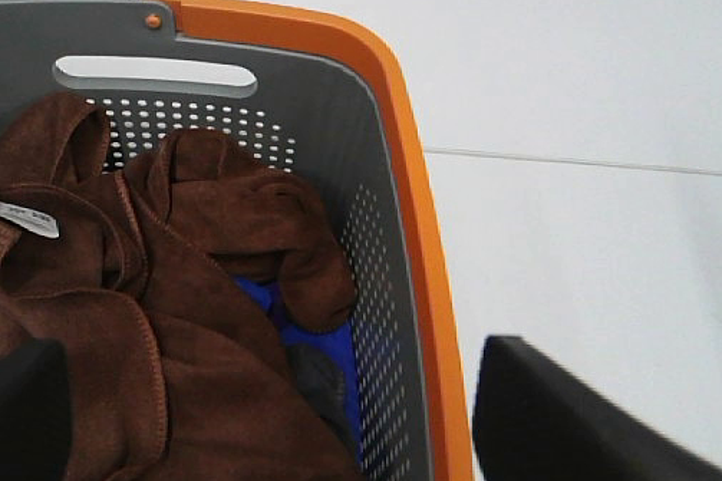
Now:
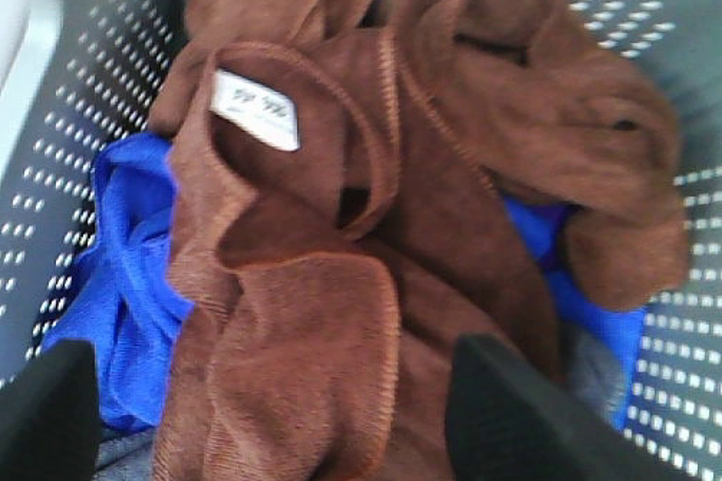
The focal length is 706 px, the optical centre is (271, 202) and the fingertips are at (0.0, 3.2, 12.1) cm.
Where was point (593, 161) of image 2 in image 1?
[261, 215]
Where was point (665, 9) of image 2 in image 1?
[283, 128]
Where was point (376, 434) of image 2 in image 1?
[155, 431]
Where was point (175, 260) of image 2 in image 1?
out of view
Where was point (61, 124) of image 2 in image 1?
out of view
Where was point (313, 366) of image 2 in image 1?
[93, 385]
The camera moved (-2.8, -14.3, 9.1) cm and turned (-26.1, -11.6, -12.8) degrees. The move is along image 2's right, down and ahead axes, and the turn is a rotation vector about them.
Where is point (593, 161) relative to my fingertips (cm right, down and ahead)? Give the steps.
Match in image 1: (261, 215)
Lens distortion: small
Corrected for the turn = (261, 215) rotated by (26.1, 11.6, 12.8) degrees = (450, -115)
Parallax in y = -115 - 161 = -276 px
Pixels from centre = -115 - 202 = -317 px
Depth = (focal length * move down - pixels from centre * move ahead) / parallax = (706 * (-14.3) - (-317) * 9.1) / (-276) = (-10095.8 - (-2884.7)) / (-276) = -7211.1 / (-276) = 26.1 cm
Right of the camera ~ 11.8 cm
Down from the camera ~ -1.5 cm
Offset = (right, down, depth) - fingertips = (11.8, -1.5, 26.1) - (0.0, 3.2, 12.1) = (11.8, -4.7, 14.0) cm
Is that point where the fingertips would close? no
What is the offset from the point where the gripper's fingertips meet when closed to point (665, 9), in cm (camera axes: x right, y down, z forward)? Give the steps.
Match in image 1: (283, 128)
Lens distortion: small
Corrected for the turn = (283, 128) rotated by (26.1, 11.6, 12.8) degrees = (506, -223)
Parallax in y = -223 - 9 = -232 px
Pixels from centre = -223 - 202 = -425 px
Depth = (focal length * move down - pixels from centre * move ahead) / parallax = (706 * (-14.3) - (-425) * 9.1) / (-232) = (-10095.8 - (-3867.5)) / (-232) = -6228.3 / (-232) = 26.8 cm
Right of the camera ~ 14.7 cm
Down from the camera ~ -7.3 cm
Offset = (right, down, depth) - fingertips = (14.7, -7.3, 26.8) - (0.0, 3.2, 12.1) = (14.7, -10.5, 14.7) cm
Is that point where the fingertips would close? no
